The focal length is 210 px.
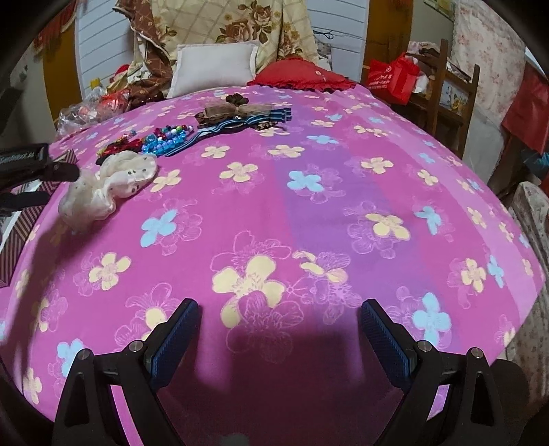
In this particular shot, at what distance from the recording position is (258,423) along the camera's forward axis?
3.12 inches

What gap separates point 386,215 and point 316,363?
0.144 metres

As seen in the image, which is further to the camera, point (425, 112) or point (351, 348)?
point (425, 112)

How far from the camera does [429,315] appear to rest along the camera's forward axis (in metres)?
0.115

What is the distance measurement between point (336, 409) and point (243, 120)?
1.214 feet

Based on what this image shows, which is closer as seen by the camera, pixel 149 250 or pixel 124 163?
pixel 149 250

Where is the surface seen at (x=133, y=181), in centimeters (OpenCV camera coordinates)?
(-15.3, -6.7, 18.3)

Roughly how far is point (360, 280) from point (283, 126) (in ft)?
0.937

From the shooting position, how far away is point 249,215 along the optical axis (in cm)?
17.3

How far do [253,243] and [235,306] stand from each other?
5.0 centimetres

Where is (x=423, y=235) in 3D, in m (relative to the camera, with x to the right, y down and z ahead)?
(0.138, -0.008, 0.164)

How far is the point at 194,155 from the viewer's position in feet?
0.804

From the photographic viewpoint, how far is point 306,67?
0.596 m

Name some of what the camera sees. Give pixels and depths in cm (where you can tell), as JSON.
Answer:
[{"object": "scrunchie", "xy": [109, 185], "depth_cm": 15.9}, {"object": "red bag", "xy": [394, 77]}]

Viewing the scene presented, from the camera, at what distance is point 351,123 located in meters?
0.345

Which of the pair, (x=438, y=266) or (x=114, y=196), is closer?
(x=438, y=266)

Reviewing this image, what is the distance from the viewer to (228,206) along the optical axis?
0.180m

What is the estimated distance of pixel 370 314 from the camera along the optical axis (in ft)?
0.323
